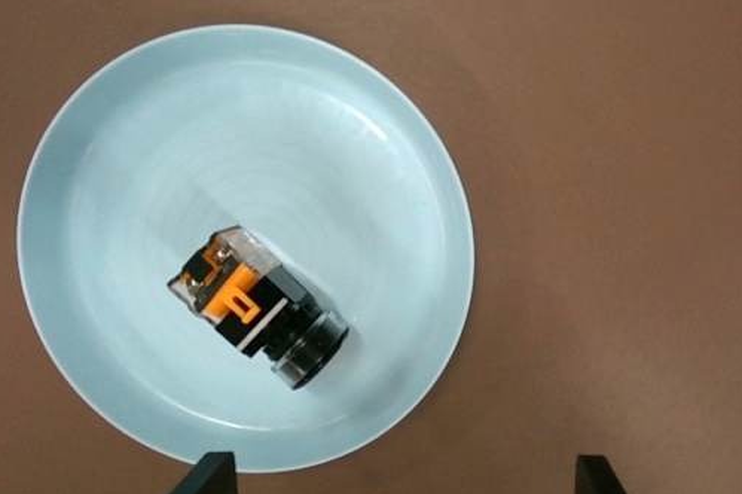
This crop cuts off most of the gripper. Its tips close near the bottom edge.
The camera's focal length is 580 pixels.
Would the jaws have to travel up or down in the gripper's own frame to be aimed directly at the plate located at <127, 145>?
In the tool frame, pointing straight at the plate located at <127, 145> requires the gripper to move up.

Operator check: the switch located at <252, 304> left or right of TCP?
Easy: left.

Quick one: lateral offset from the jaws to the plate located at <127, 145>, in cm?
Roughly 12.2 cm left for the plate located at <127, 145>.

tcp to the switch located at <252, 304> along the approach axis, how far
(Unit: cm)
About 6.1 cm along the axis.

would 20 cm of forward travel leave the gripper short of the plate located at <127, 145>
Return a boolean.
false

